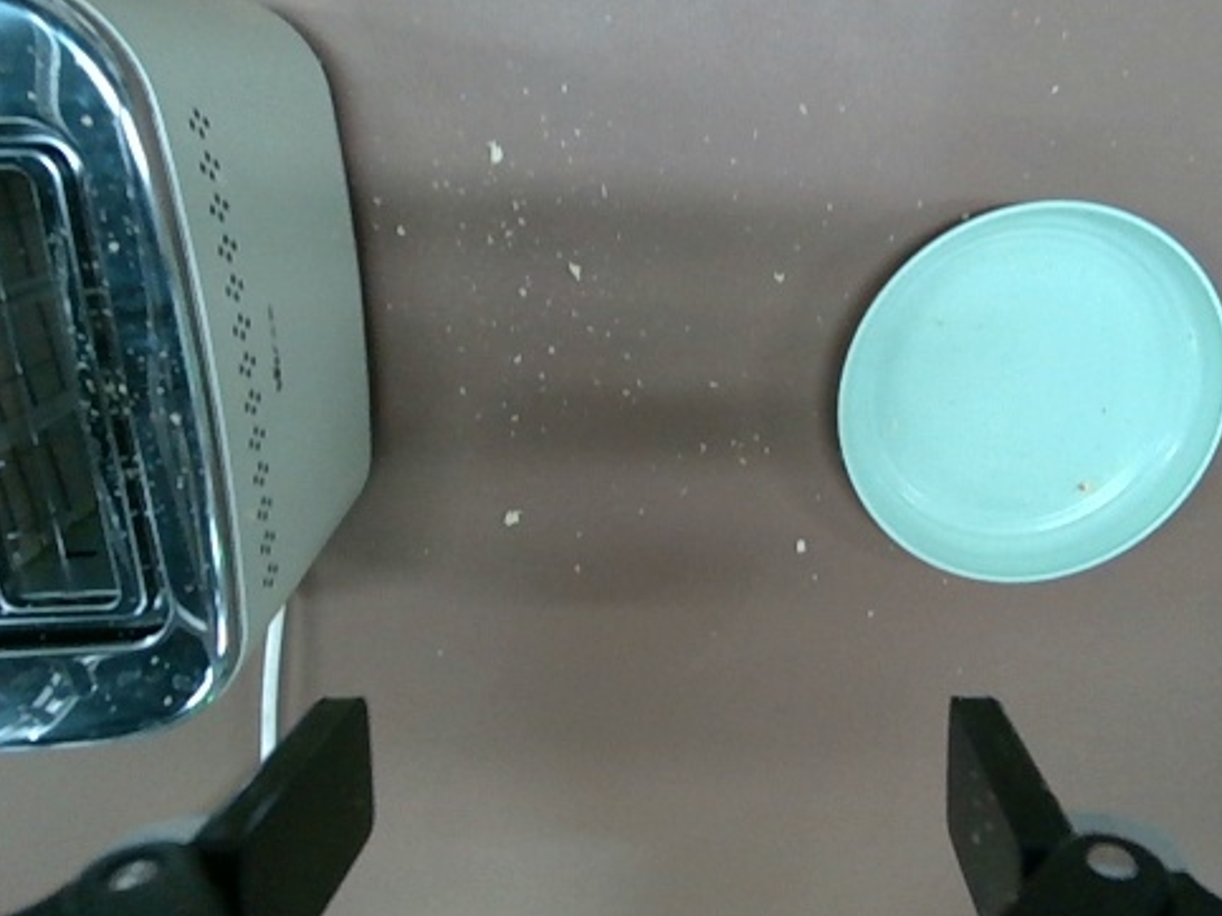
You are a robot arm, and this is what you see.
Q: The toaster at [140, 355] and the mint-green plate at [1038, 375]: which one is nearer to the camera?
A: toaster
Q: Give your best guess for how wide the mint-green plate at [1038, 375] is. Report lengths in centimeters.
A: 20.2
